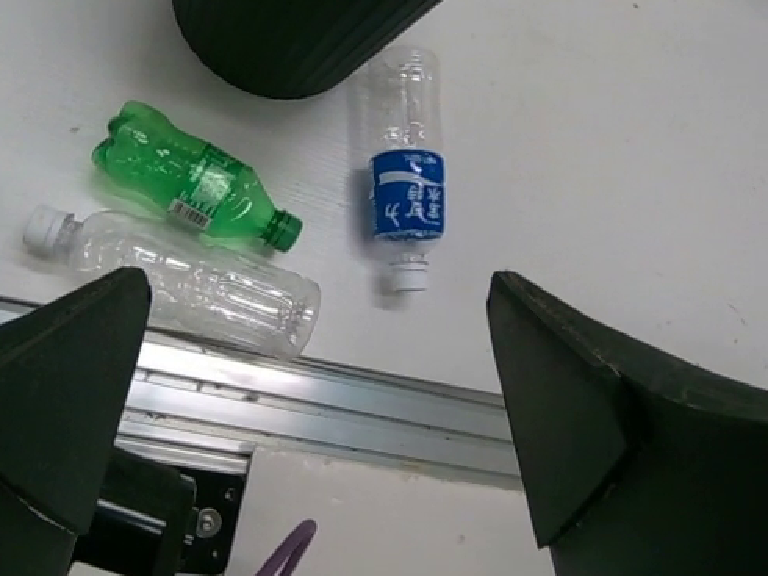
Estimate the distance between the fingertips and the green bottle seen at (215, 193). Use metres. Just the number.
=> 0.305
